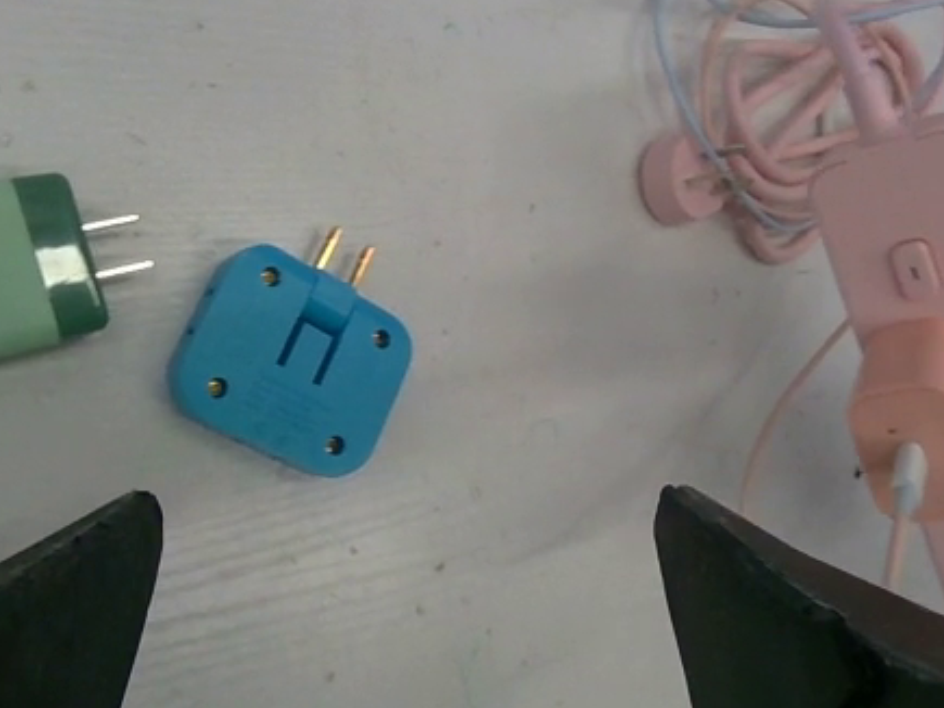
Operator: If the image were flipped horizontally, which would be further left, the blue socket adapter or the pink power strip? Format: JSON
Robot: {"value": "the pink power strip"}
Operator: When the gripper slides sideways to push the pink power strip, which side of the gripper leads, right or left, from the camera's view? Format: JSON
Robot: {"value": "right"}
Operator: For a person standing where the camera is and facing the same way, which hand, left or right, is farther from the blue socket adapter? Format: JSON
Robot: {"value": "right"}
